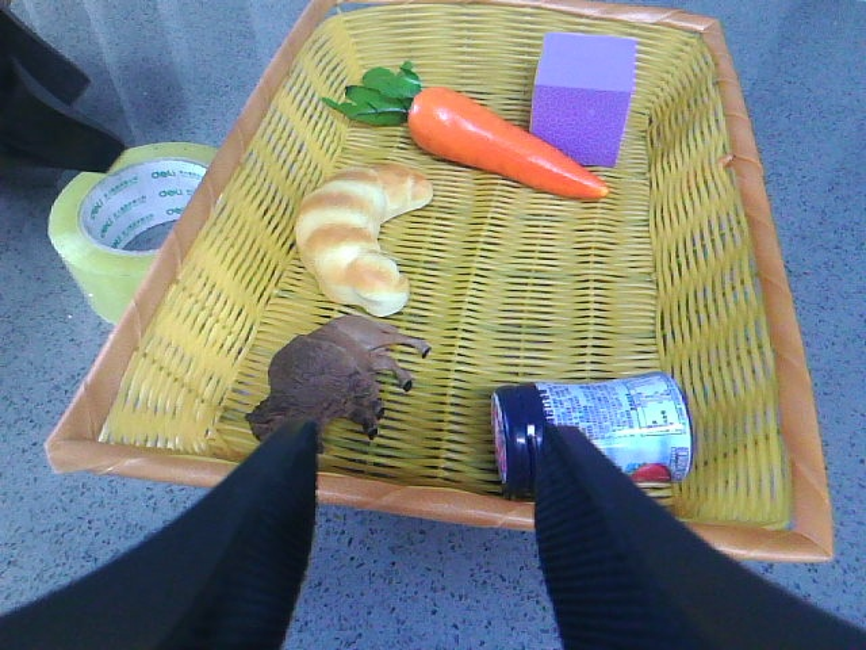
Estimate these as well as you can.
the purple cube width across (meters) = 0.058
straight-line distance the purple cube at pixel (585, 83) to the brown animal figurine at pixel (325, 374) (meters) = 0.244
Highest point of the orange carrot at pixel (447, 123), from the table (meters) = 0.045
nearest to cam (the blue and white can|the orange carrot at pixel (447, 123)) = blue and white can
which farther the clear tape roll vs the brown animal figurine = clear tape roll
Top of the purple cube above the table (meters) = 0.068
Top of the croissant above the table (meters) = 0.048
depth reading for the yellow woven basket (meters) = 0.374
